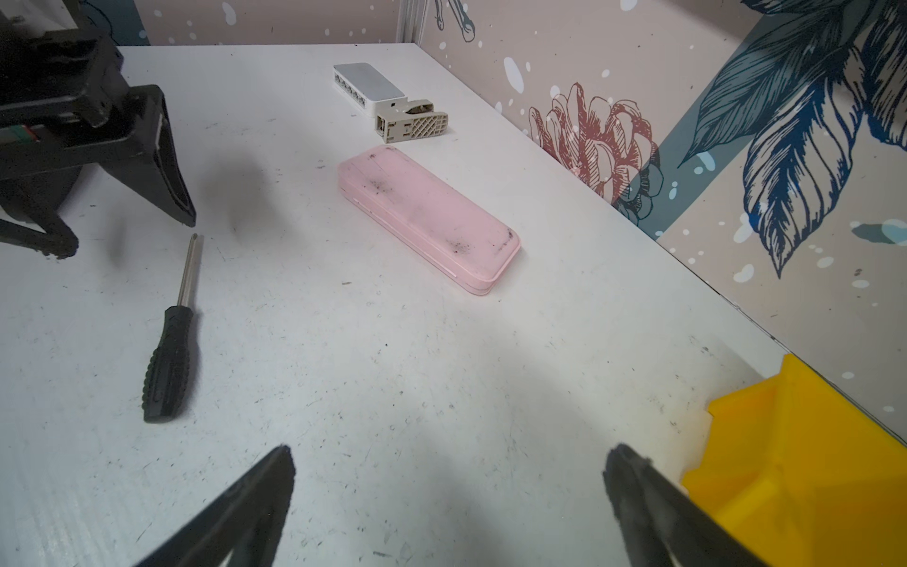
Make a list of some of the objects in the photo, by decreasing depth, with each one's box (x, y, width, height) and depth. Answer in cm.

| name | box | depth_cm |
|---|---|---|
| beige plastic part | [376, 99, 72, 44] | 44.0 |
| pink pencil case | [338, 146, 183, 149] | 32.0 |
| black screwdriver | [142, 234, 55, 188] | 19.9 |

